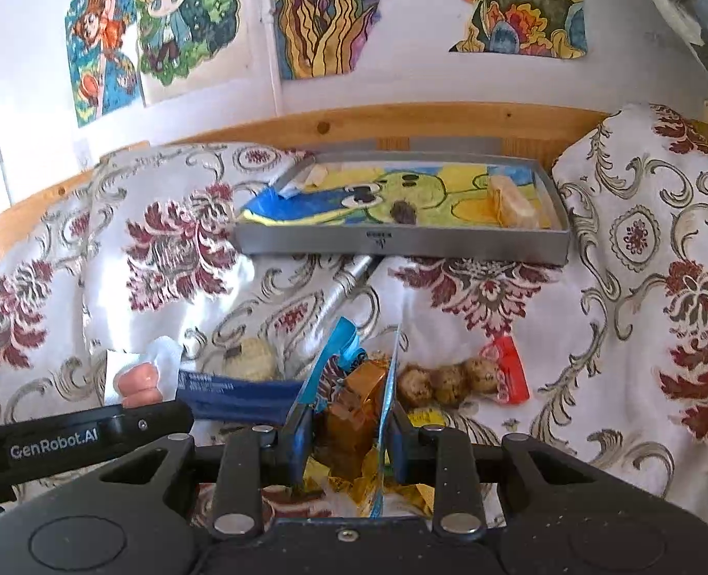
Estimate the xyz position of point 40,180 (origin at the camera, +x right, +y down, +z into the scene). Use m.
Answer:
(-0.896, -0.332, 0.806)

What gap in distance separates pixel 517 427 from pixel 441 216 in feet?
0.854

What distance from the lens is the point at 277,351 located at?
0.312 meters

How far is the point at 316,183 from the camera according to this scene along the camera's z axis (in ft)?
1.840

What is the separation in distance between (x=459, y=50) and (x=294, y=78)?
0.280 meters

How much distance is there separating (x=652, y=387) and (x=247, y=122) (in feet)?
2.113

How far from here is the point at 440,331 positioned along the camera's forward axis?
0.313 meters

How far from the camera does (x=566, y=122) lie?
47.3 cm

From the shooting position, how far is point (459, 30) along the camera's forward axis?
0.505 meters

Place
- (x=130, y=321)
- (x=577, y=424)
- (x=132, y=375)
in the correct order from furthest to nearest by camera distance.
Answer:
(x=130, y=321) > (x=577, y=424) > (x=132, y=375)

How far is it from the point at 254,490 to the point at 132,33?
0.899 meters

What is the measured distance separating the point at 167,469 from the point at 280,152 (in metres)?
0.553

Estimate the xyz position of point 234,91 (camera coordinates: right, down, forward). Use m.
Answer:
(-0.216, -0.366, 0.620)

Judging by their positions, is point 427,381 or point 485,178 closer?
point 427,381

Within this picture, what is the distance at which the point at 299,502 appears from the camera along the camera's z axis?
0.212 meters

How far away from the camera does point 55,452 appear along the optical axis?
0.082 meters

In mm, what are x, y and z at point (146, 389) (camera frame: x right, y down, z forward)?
(-118, 56, 191)

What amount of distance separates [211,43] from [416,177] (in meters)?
0.465

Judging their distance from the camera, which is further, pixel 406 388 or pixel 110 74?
pixel 110 74

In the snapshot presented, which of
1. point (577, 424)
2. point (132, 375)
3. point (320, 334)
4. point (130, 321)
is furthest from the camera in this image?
point (130, 321)

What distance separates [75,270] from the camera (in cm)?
38.8

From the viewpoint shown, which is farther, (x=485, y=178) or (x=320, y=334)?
(x=485, y=178)

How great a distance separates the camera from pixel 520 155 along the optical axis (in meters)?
0.516
